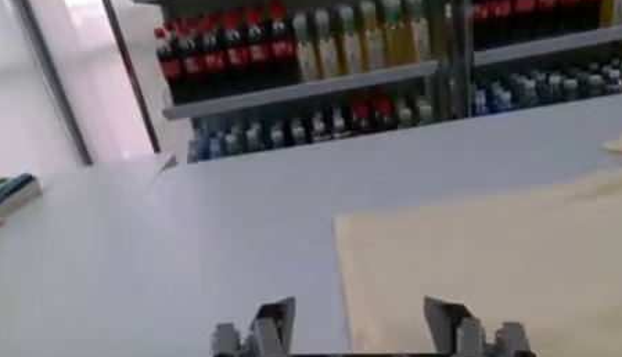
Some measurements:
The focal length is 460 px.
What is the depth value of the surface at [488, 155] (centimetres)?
56.7
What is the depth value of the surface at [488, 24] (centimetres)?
142.8
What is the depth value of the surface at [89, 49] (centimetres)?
213.7
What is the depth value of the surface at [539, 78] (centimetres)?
152.1
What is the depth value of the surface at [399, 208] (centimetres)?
49.0
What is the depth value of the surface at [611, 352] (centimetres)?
27.3
